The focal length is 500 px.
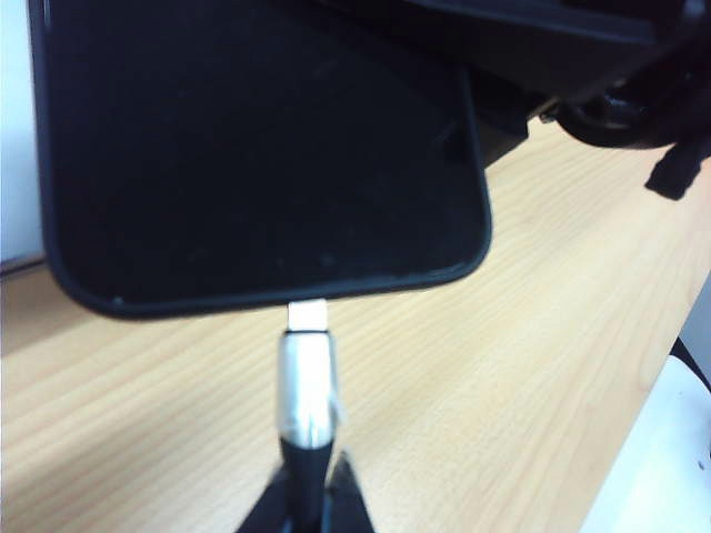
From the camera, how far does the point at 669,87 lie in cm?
12.0

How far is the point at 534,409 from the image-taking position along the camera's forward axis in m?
0.257

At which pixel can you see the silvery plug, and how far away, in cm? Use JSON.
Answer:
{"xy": [309, 383], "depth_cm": 8.5}

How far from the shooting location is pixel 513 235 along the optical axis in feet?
1.029

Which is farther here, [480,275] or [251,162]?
[480,275]

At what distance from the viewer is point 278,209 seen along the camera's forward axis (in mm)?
85

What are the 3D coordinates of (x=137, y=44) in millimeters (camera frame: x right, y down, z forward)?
(-36, -36, 81)

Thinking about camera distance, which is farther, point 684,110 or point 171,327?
point 171,327

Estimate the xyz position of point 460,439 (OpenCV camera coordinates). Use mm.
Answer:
(41, 74, 219)

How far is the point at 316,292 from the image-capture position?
8.5 centimetres

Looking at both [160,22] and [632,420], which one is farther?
[632,420]

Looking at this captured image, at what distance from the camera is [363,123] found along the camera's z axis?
3.73 inches

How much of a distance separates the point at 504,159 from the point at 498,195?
0.040 metres

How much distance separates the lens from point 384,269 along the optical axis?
91mm

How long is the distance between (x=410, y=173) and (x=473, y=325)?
17.3cm

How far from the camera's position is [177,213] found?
0.256 feet

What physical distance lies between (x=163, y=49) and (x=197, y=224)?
3.0 centimetres

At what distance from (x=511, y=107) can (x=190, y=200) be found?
3.62 inches
